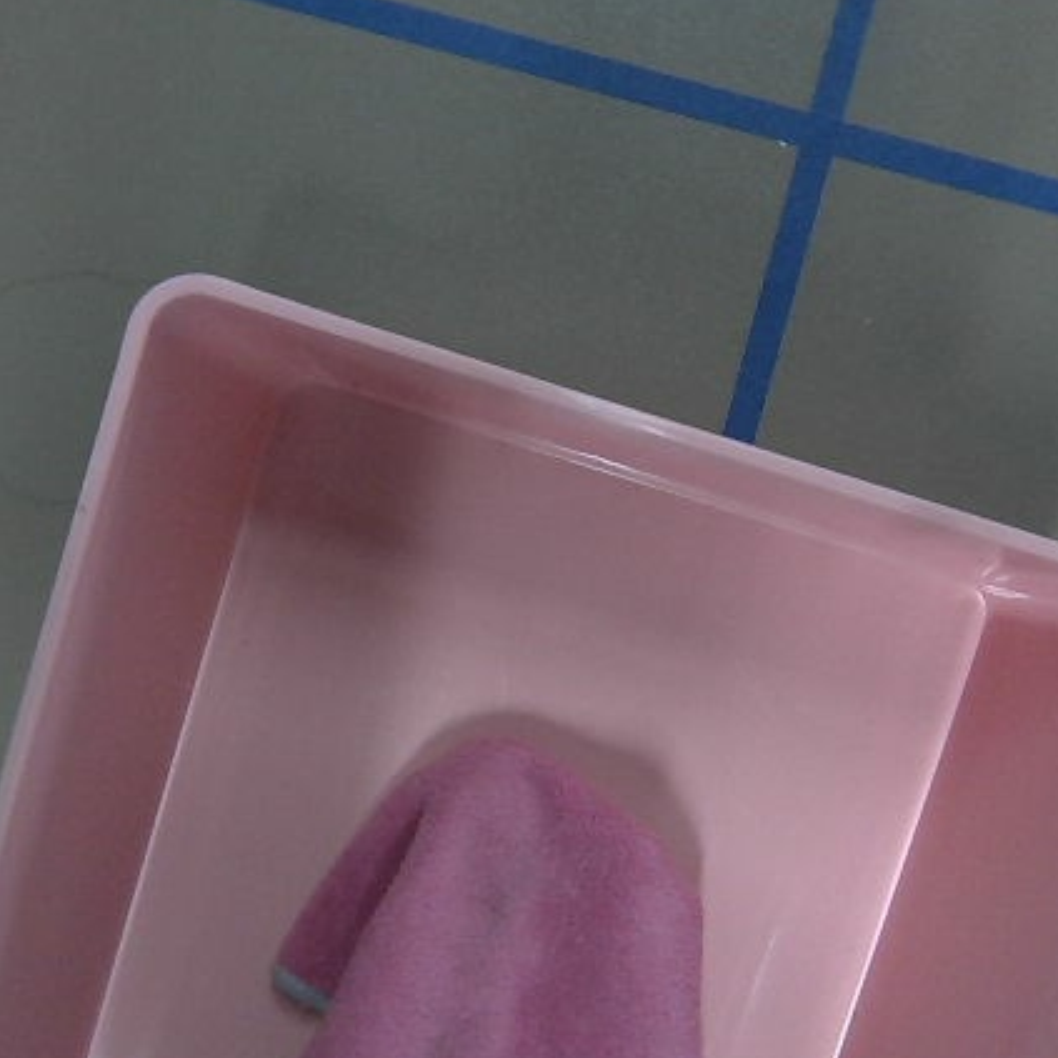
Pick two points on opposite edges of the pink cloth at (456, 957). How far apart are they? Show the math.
True size ≈ 12.8 cm
Opposite edges: (278, 957), (701, 957)
Size in the image = 701 - 278 = 423 px
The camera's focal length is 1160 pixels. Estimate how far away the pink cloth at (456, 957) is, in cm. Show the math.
Depth = focal length × true size / size in the image = 1160 × 12.8 / 423 = 35.1 cm
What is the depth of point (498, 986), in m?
0.328
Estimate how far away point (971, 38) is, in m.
0.340
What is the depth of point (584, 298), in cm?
34.5
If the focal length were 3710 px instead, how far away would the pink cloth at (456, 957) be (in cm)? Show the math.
Depth = focal length × true size / size in the image = 3710 × 12.8 / 423 = 112.3 cm
